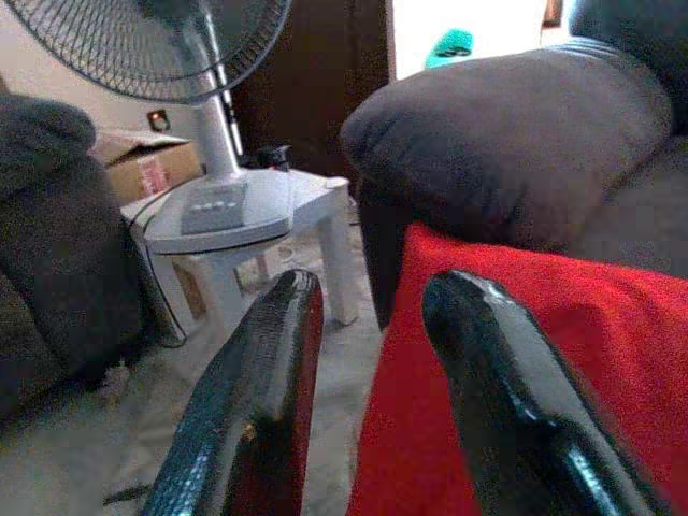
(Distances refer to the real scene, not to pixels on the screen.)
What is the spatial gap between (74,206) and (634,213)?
33.68 inches

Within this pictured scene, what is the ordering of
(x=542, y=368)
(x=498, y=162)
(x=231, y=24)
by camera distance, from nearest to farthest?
(x=542, y=368) → (x=498, y=162) → (x=231, y=24)

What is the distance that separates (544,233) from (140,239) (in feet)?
2.36

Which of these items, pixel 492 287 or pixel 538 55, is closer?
pixel 492 287

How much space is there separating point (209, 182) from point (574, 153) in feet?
1.88

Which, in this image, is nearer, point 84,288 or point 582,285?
point 582,285

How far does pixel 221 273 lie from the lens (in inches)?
27.94

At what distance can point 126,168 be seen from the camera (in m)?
0.89

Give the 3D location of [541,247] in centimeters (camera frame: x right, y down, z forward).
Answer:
(18.3, -0.8, 40.6)

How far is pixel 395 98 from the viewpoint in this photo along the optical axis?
17.79 inches

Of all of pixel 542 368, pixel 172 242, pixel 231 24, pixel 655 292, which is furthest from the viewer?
pixel 172 242

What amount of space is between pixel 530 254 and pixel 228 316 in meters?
0.53

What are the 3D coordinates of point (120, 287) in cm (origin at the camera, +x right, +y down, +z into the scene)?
(-44.6, 6.2, 86.5)

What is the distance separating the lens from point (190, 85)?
1.855 feet

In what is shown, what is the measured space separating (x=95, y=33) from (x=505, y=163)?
1.616 ft

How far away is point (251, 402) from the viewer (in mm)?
59

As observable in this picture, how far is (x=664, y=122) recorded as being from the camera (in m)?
0.63

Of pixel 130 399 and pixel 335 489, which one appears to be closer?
pixel 335 489

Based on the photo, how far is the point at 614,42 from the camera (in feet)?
2.35

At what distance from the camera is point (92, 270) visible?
2.686 ft

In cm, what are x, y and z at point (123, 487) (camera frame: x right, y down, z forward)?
(-37.7, 39.2, 73.6)

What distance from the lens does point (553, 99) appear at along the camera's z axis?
0.46 meters

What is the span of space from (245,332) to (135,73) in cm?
58.6
